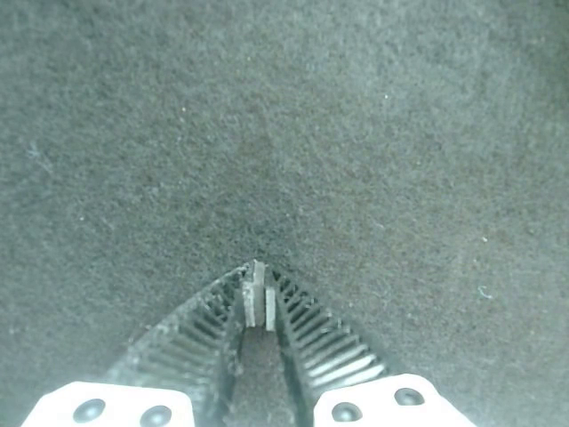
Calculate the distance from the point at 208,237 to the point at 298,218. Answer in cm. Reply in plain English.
About 3.0 cm, straight-line.
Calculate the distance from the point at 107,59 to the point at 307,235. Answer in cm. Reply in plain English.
About 8.3 cm, straight-line.
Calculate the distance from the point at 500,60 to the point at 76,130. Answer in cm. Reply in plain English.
About 13.3 cm, straight-line.
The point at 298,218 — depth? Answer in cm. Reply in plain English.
Its depth is about 13.1 cm.
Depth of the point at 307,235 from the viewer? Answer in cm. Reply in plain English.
Its depth is about 13.1 cm.
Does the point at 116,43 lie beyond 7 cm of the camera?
Yep.
